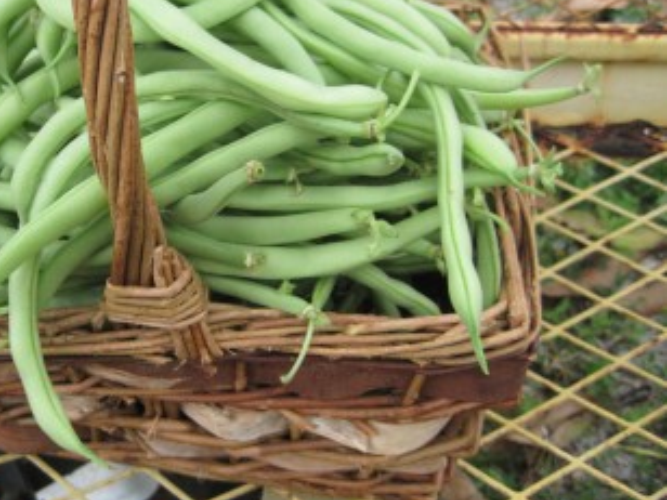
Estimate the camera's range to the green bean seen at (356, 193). 71.4 centimeters
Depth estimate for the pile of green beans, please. 73.1 centimeters
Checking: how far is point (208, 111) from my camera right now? 70.6 centimeters
